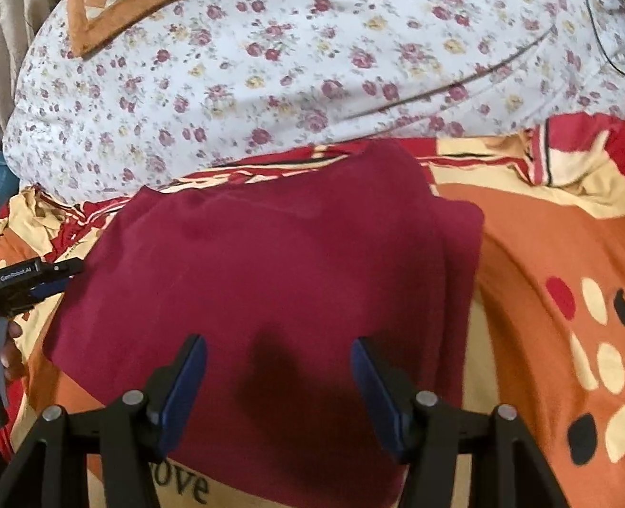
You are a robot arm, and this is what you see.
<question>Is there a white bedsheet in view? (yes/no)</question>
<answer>Yes.</answer>
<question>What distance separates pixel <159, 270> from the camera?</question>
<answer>21.2 cm.</answer>
